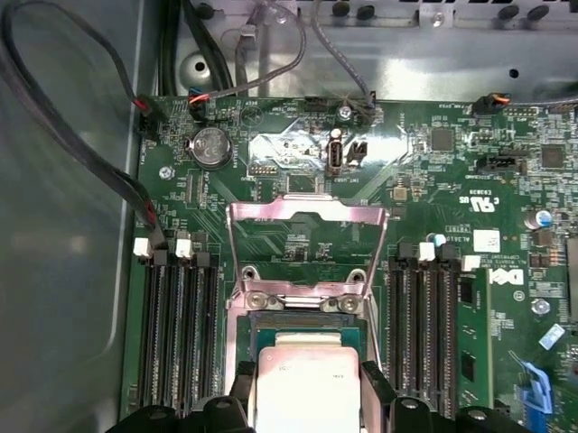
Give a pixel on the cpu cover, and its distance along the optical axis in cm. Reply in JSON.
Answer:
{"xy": [307, 209], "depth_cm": 13.3}

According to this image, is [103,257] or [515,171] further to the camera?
[515,171]

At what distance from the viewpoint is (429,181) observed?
18.8 cm

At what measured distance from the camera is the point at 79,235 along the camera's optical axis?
148mm

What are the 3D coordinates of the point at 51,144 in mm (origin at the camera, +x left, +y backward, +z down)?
(87, -129, -28)

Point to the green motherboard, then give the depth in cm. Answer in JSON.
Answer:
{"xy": [424, 180], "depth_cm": 18.8}

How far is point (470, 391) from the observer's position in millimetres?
160

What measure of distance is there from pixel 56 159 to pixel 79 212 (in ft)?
0.081

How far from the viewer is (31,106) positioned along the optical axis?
0.336 ft

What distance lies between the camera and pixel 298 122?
19.3 cm

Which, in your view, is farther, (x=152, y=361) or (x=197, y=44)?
(x=197, y=44)

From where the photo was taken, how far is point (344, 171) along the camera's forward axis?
19.0 cm

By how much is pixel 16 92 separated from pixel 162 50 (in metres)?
0.133

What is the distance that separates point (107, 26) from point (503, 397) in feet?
0.857

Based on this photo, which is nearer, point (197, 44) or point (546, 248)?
point (546, 248)

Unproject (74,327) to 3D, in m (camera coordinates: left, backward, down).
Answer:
(0.089, -0.147, 0.044)

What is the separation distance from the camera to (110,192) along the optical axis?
0.171 metres

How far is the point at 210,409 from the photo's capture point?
102 mm

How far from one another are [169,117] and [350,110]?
99mm
